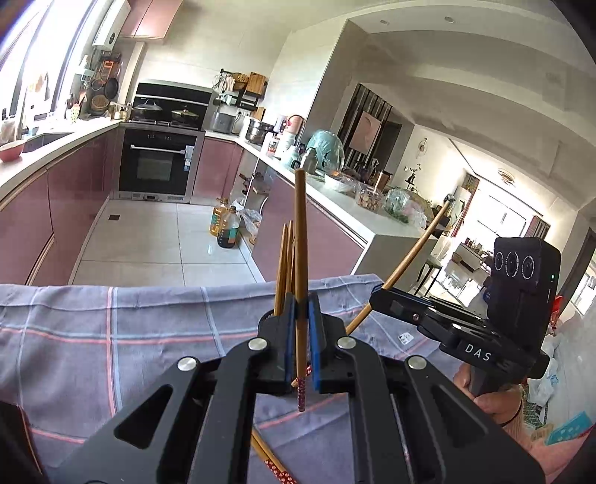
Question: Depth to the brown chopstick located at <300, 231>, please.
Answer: 11 centimetres

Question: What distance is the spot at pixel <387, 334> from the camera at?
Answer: 43 centimetres

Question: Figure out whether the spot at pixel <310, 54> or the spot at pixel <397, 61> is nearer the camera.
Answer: the spot at pixel <310, 54>

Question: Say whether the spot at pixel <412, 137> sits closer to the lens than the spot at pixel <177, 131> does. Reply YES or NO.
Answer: NO

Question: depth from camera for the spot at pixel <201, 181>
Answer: 215 centimetres

